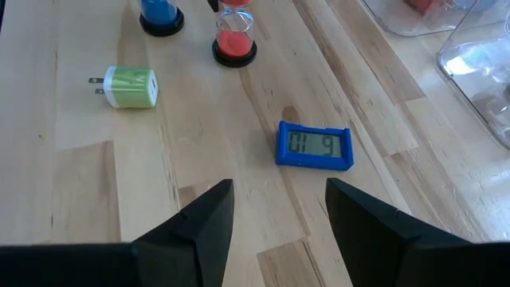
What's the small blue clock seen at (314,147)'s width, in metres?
About 0.035 metres.

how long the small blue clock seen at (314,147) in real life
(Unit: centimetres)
About 6.4 centimetres.

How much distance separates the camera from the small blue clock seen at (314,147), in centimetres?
About 21.6 centimetres.

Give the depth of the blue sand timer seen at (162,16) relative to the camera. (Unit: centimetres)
About 26.2 centimetres.

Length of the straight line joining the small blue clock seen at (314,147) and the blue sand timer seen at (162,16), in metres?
About 0.203 metres.

